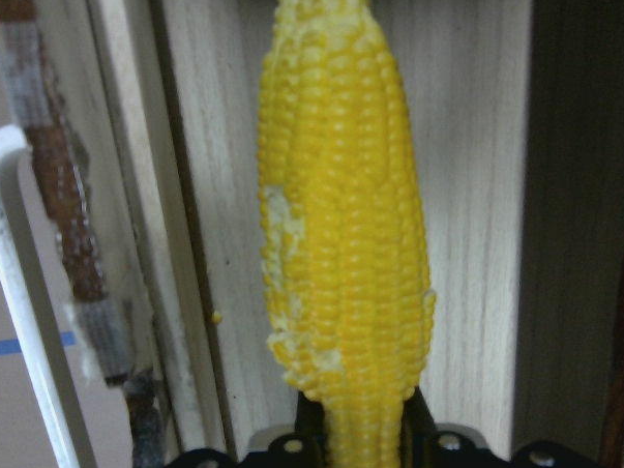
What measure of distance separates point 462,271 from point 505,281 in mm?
21

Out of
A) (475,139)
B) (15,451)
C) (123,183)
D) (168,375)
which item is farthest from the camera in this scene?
(15,451)

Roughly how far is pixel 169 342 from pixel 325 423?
65 mm

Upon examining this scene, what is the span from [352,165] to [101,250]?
6.5cm

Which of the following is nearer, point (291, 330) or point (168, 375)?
point (291, 330)

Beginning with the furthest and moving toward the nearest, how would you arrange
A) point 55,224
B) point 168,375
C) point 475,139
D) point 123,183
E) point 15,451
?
1. point 15,451
2. point 475,139
3. point 168,375
4. point 123,183
5. point 55,224

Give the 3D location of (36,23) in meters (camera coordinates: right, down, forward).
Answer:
(-0.057, -0.044, 0.100)

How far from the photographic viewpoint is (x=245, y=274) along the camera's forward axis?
0.205 m

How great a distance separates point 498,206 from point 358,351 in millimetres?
111

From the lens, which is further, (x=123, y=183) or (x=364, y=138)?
(x=123, y=183)

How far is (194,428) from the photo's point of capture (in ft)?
0.588

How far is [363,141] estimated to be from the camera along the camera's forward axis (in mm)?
121

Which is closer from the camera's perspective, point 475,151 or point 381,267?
point 381,267

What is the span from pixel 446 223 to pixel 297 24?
0.114 metres

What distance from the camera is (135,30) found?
14.7cm

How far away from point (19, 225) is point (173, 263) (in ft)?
0.157

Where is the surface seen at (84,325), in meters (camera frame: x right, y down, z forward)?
(-0.057, 0.023, 0.121)

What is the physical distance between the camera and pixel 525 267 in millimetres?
214

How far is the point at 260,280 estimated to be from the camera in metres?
0.206

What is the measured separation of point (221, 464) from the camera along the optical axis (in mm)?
106

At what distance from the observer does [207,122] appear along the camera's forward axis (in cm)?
18.7

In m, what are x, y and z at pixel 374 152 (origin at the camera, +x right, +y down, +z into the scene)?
(0.016, -0.021, 0.121)

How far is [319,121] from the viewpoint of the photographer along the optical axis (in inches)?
4.73
